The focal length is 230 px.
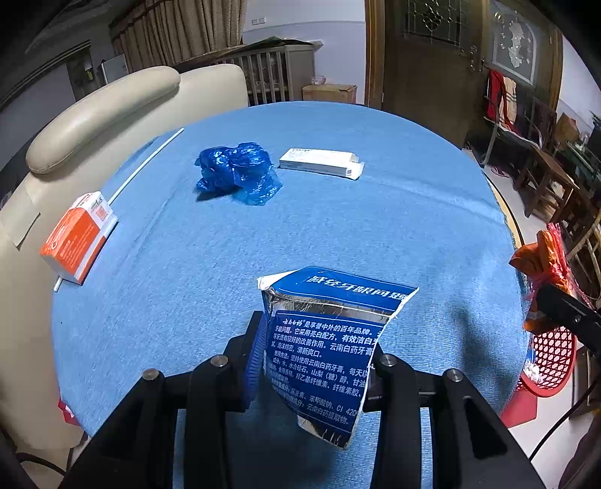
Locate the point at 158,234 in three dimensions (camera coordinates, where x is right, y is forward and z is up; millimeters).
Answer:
(-187, 266, 32)

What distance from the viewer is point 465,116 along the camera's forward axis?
146.3 centimetres

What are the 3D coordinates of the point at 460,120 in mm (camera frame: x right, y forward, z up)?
(1557, 1524, 1334)

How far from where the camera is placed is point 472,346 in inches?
6.05

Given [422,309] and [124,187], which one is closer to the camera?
[422,309]

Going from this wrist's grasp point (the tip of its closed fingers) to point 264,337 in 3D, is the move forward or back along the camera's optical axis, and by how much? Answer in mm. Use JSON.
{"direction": "back", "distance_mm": 23}

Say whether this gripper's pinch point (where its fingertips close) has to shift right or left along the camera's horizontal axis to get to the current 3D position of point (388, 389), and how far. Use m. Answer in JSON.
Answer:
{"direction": "right", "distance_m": 0.029}

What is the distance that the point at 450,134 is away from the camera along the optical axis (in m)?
1.694

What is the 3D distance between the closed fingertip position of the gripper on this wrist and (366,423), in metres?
0.097

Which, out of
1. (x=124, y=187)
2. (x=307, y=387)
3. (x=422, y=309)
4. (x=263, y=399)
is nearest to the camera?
(x=307, y=387)

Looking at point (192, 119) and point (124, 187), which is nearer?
point (124, 187)

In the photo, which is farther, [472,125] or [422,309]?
[472,125]

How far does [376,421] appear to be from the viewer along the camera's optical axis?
13.1 centimetres

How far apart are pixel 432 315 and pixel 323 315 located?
0.138 m

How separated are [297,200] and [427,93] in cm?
235.1

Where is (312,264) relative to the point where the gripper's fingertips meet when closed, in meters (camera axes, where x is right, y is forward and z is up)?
(0.012, 0.090, 0.029)

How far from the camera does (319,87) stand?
5.728 ft

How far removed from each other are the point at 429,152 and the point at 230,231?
395 mm

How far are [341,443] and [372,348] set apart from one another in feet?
0.128

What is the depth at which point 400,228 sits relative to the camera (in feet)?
0.801

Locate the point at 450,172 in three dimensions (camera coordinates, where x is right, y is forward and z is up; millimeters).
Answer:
(264, 320, 149)

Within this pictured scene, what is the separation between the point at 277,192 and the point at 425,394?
0.280m

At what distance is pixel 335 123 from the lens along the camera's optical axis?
456 millimetres

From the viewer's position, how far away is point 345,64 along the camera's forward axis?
1.727 metres

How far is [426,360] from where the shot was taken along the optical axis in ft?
0.507

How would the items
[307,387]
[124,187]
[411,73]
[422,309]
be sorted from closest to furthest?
[307,387] → [422,309] → [124,187] → [411,73]

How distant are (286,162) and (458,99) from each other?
7.508ft
